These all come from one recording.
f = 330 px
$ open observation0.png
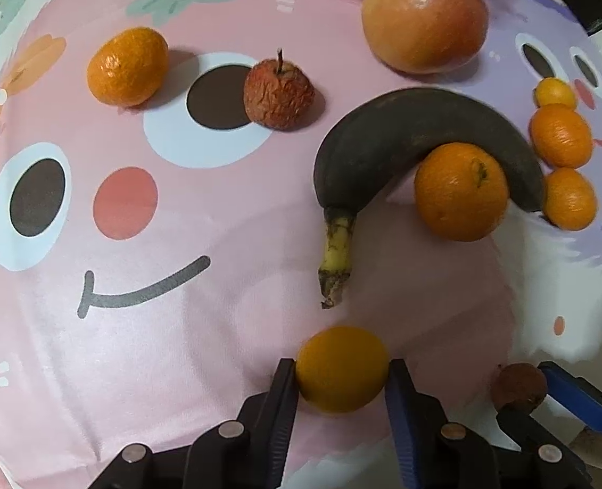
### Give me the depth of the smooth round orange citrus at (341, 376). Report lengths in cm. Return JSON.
{"value_cm": 9.9}

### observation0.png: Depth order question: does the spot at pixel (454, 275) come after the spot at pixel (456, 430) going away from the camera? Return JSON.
{"value": true}

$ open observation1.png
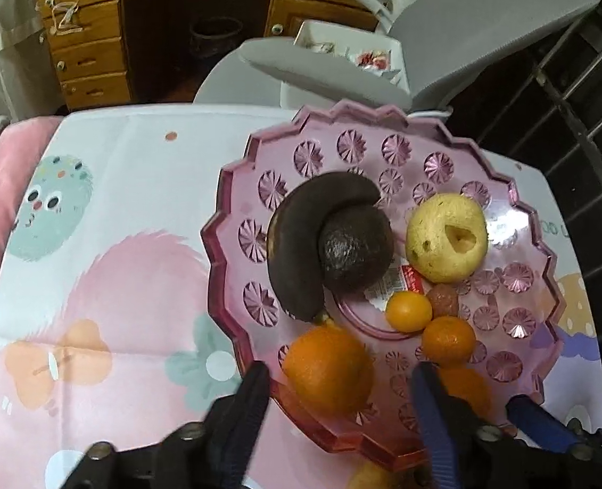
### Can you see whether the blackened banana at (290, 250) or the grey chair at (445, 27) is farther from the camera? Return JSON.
{"value": "grey chair"}

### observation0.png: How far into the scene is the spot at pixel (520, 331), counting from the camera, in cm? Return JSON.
{"value_cm": 14.8}

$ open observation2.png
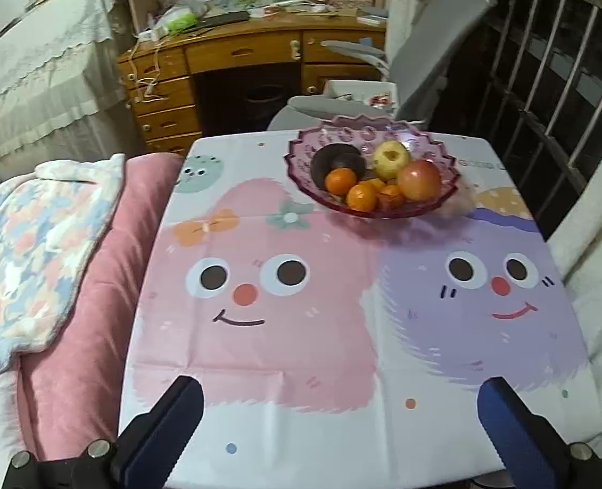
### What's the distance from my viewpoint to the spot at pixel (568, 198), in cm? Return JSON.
{"value_cm": 51.9}

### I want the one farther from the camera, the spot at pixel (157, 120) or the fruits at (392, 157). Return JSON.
{"value": "spot at pixel (157, 120)"}

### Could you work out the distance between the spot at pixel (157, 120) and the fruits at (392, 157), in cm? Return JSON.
{"value_cm": 132.1}

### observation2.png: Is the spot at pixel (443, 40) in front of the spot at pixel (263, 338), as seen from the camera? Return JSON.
{"value": false}

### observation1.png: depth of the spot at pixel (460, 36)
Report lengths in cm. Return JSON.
{"value_cm": 41.0}

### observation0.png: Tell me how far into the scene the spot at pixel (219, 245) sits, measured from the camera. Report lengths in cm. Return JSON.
{"value_cm": 13.5}

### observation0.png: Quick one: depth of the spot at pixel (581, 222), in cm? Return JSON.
{"value_cm": 13.6}

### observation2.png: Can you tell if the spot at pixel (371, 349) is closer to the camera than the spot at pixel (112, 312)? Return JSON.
{"value": true}

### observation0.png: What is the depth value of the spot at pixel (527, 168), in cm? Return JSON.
{"value_cm": 13.7}

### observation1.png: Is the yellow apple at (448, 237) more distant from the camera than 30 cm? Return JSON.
{"value": false}

